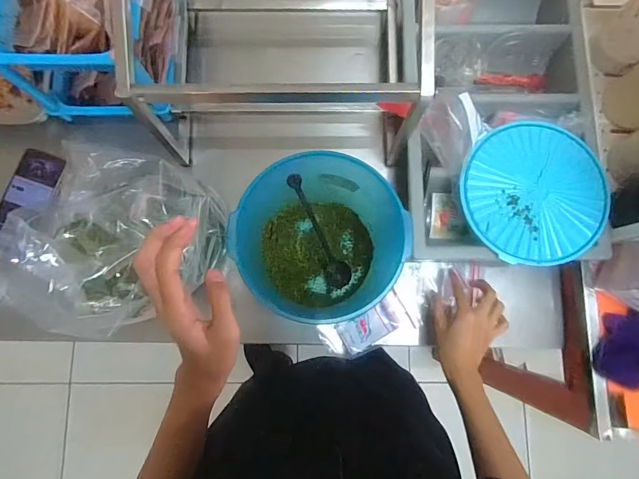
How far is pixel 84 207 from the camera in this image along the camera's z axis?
0.557m

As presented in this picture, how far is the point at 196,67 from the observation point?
759 millimetres

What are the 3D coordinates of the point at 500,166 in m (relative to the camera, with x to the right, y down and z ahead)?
(0.261, -0.105, 0.569)

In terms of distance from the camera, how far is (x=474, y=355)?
54.7 cm

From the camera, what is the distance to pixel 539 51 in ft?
2.142

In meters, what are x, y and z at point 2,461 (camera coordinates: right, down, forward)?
(-1.049, 0.735, 1.306)

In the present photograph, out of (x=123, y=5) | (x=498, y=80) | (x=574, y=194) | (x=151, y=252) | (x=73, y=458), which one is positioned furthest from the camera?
(x=73, y=458)

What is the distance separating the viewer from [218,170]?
764mm

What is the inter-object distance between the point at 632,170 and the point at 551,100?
0.518 ft

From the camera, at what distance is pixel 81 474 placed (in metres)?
1.356

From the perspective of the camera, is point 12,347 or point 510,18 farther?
point 12,347

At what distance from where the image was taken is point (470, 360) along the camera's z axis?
0.544 metres

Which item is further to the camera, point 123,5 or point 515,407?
point 515,407

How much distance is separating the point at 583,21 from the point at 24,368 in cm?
178.8

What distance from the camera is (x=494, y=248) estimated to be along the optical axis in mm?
552

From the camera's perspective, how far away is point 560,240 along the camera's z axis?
1.814 ft

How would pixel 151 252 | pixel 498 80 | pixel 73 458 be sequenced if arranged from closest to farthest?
pixel 151 252
pixel 498 80
pixel 73 458

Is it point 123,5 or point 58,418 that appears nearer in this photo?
point 123,5

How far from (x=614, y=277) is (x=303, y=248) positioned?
458 millimetres

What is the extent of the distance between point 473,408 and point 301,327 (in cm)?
29.2

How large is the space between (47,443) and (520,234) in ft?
5.236

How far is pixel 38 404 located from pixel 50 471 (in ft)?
0.730

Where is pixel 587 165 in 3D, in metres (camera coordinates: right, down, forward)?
(0.384, -0.106, 0.564)
